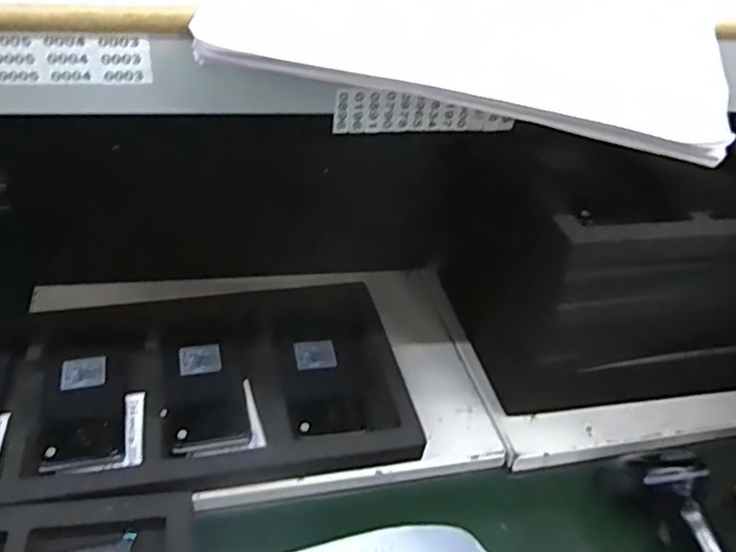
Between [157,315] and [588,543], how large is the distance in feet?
1.54

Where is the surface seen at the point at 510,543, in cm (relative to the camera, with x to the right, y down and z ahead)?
(12.3, 23.6, 56.2)

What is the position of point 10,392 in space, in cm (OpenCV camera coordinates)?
(-34.3, 11.2, 55.1)

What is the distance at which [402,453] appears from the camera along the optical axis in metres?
0.57

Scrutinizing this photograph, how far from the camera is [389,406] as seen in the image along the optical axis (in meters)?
0.59

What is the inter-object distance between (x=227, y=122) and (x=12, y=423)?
18.52 inches

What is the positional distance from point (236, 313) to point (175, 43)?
366 mm

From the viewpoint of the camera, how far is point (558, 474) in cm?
61.0

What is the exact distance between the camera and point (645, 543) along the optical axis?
57.9 cm

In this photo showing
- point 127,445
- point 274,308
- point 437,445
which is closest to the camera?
point 127,445

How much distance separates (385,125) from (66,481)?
0.39m

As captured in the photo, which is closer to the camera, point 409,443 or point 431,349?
point 409,443

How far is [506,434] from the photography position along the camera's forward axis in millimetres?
621

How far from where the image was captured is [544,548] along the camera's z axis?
0.56 m

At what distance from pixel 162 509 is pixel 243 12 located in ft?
1.22

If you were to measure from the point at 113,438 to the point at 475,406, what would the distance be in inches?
14.01

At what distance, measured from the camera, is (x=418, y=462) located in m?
0.58

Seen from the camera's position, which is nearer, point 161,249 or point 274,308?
point 274,308

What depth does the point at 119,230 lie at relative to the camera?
0.80 meters

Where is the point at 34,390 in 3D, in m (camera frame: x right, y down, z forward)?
(-0.321, 0.110, 0.555)

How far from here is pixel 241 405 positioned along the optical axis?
58.1cm

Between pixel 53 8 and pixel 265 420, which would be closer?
pixel 53 8

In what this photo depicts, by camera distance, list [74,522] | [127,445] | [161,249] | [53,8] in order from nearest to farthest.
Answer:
[53,8] < [74,522] < [127,445] < [161,249]
